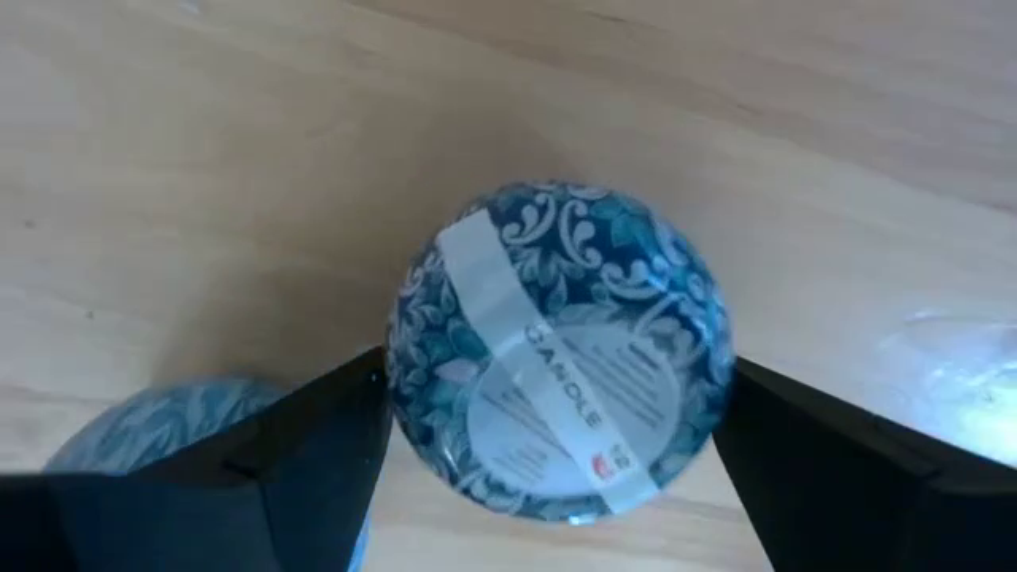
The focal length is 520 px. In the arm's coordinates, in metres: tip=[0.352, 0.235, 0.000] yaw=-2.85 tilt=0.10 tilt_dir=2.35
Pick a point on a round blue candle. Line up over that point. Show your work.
Round blue candle: pixel (555, 343)
Spot straight below the gripper: (556, 371)
Gap right in the image ≈ -0.004 m
Gap up in the image ≈ 0.023 m
Image right, in the arm's axes = (cos(yaw), sin(yaw)) = (cos(-2.85), sin(-2.85)) = (-0.958, -0.287)
Image up, in the arm's axes = (-sin(yaw), cos(yaw)) = (0.287, -0.958)
Move = gap right × image right + gap up × image up = -0.004 × (-0.958, -0.287) + 0.023 × (0.287, -0.958) = (0.010, -0.021) m
Goal = tip + move = (0.352, 0.235) + (0.010, -0.021) = (0.362, 0.214) m
Distance to move = √(0.010² + (-0.021)²) = 0.023 m
Lined up before the move (within 0.02 m)? 0.023 ≥ 0.02, so no
